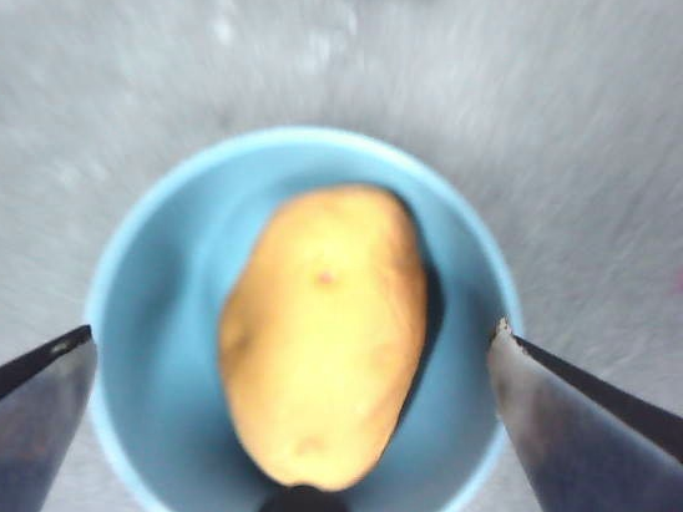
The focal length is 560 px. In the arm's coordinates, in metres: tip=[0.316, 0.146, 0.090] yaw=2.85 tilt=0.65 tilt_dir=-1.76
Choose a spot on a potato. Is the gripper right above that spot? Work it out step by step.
Potato: at (323, 329)
Where the gripper would land: (298, 347)
Offset right in the image ≈ 0.007 m
Offset up in the image ≈ 0.005 m
Image right, in the arm's axes = (cos(yaw), sin(yaw)) = (cos(2.85), sin(2.85)) = (-0.958, 0.287)
Image up, in the arm's axes = (-sin(yaw), cos(yaw)) = (-0.287, -0.958)
Move = offset right * image right + offset up * image up = 0.007 * (-0.958, 0.287) + 0.005 * (-0.287, -0.958) = (-0.008, -0.003) m
Goal = tip + move = (0.316, 0.146) + (-0.008, -0.003) = (0.308, 0.143) m
Distance to move = sqrt((-0.008)^2 + (-0.003)^2) = 0.009 m
Lined up (within 0.02 m)? 0.009 < 0.02, so yes
